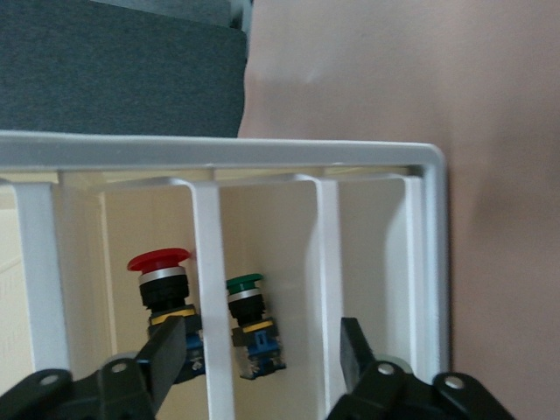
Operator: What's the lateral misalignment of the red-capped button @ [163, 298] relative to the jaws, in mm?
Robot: Left 65 mm
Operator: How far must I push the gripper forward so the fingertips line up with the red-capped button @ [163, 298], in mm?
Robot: 50 mm
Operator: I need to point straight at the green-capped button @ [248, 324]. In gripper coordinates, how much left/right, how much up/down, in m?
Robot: Left 0.015 m / down 0.028 m
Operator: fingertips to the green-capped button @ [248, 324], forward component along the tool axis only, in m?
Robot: 0.087 m
